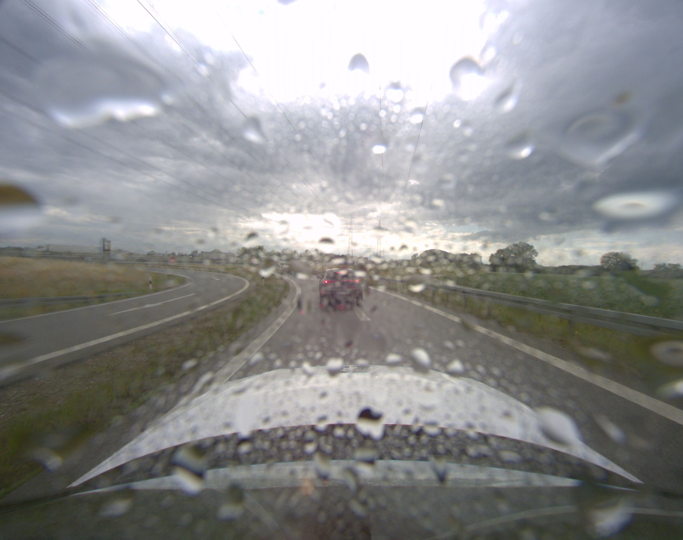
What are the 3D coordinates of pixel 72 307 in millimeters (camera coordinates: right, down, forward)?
(-11889, 1652, 11105)

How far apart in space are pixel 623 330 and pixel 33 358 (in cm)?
953

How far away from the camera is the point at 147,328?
634 cm

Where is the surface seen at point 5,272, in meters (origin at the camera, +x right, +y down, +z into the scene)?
(-26.56, 0.32, 19.91)

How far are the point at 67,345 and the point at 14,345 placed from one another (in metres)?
1.63

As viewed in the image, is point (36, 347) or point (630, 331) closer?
point (630, 331)

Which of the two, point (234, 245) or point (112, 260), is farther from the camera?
point (112, 260)

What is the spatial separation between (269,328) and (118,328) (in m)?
3.60

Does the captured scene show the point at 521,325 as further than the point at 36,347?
Yes

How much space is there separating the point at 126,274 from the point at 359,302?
29145mm

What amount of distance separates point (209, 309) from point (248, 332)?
3.43 m

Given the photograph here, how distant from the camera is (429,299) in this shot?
38.4 ft

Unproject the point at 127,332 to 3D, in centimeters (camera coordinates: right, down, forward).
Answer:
(-511, 147, 596)

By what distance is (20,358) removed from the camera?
4.18 metres

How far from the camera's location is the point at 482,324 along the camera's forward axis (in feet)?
21.2

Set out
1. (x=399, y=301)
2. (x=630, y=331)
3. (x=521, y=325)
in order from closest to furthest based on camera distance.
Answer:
(x=630, y=331), (x=521, y=325), (x=399, y=301)

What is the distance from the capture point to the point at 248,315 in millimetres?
8066

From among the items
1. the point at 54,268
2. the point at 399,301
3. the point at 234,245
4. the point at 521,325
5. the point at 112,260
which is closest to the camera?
the point at 521,325

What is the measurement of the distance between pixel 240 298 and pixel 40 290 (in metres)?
10.1

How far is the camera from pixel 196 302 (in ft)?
37.8

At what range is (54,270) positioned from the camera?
70.6 feet

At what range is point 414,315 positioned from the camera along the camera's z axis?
7.91m

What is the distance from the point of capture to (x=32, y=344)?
5.07 metres
